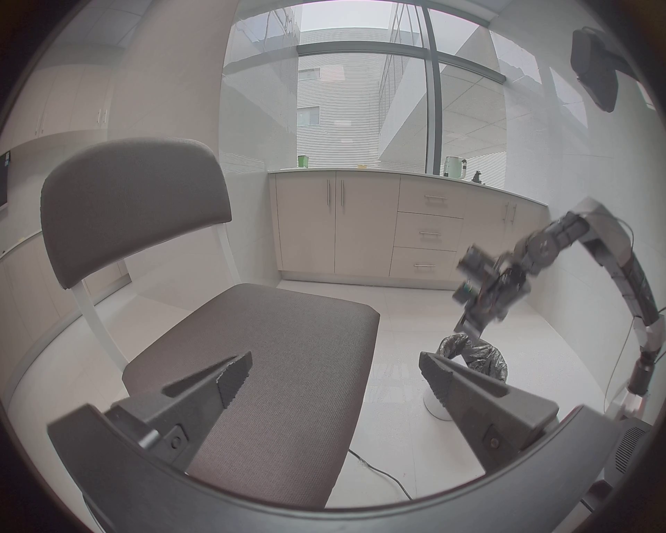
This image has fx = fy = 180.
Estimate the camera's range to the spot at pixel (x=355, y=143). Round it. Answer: 1.36 m
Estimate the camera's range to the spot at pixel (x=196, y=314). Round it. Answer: 0.32 m
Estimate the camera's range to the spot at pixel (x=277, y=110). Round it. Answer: 0.91 m
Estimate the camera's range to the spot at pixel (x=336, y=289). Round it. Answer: 1.27 m
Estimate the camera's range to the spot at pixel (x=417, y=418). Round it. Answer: 0.47 m
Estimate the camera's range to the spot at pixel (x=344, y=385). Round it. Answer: 0.20 m
